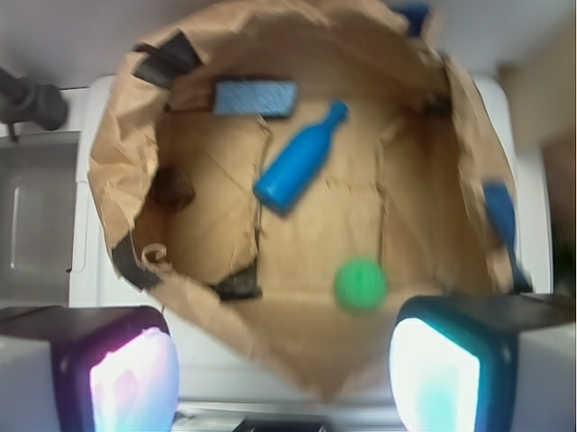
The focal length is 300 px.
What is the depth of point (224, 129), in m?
0.275
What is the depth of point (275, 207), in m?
0.244
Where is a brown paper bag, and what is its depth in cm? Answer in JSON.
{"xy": [122, 180], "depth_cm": 16.0}
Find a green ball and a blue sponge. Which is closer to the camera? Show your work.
Green ball: pixel (361, 284), depth: about 22.2 cm
Blue sponge: pixel (256, 97), depth: about 25.9 cm
Compare the depths: 22.2 < 25.9
Answer: green ball
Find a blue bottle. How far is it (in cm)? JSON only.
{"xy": [297, 162], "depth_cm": 24.3}
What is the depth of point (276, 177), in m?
0.236
